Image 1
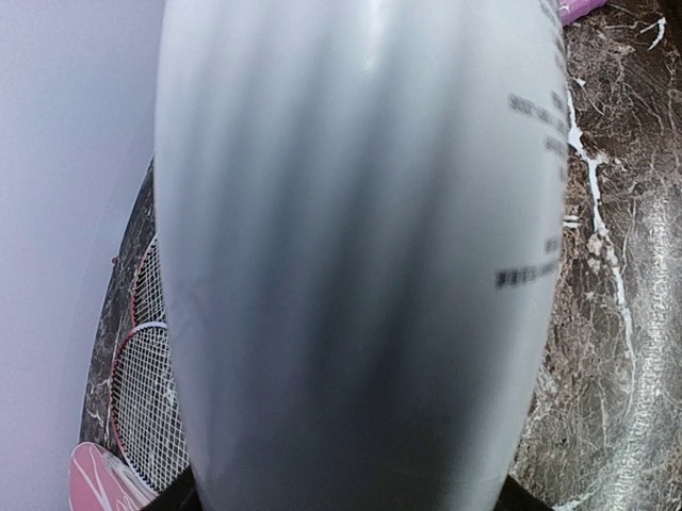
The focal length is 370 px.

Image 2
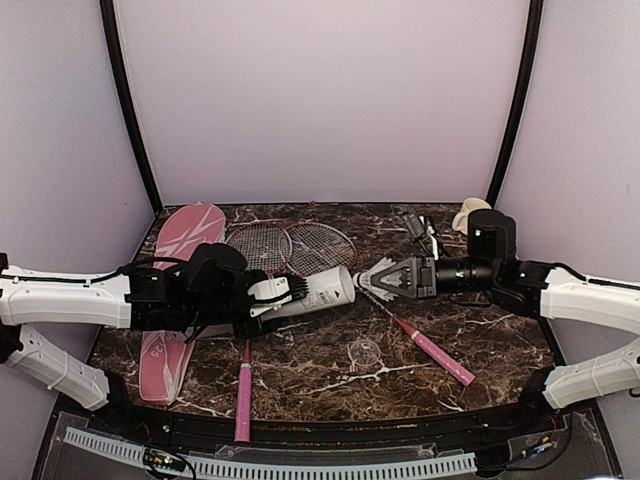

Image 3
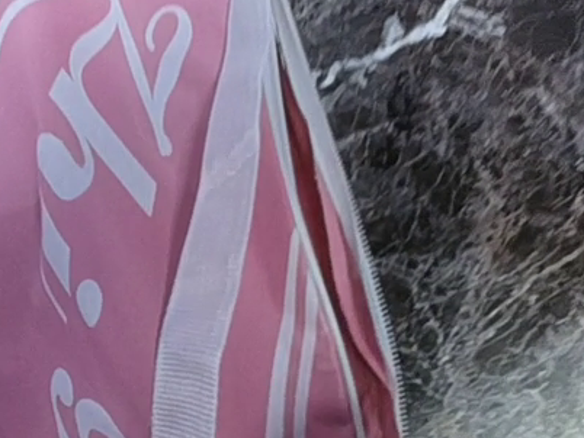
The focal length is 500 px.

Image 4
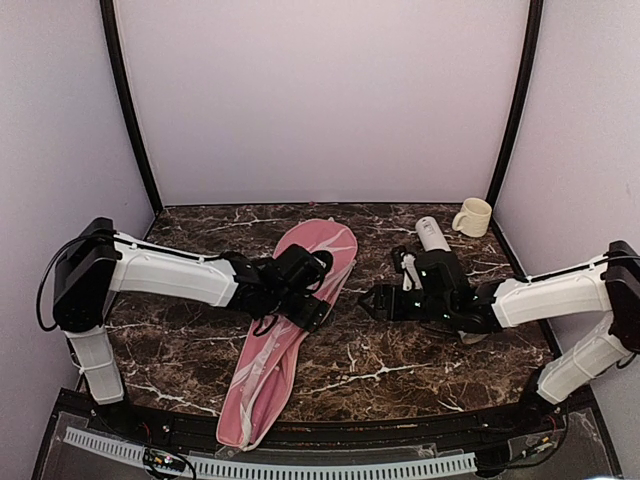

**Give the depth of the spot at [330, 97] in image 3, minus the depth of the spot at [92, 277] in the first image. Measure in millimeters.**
-336 mm

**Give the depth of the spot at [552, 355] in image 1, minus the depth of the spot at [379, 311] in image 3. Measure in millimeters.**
38 mm

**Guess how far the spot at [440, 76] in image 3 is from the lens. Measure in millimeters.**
approx. 174 mm

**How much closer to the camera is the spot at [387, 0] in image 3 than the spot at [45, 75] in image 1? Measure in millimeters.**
210 mm

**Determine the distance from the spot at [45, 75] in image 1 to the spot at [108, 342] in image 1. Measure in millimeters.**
approx. 428 mm

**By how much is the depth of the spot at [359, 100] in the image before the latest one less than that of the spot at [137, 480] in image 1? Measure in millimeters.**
166 mm

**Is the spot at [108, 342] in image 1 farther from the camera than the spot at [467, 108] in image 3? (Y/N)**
Y

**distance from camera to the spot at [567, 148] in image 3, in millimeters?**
approx. 164 mm

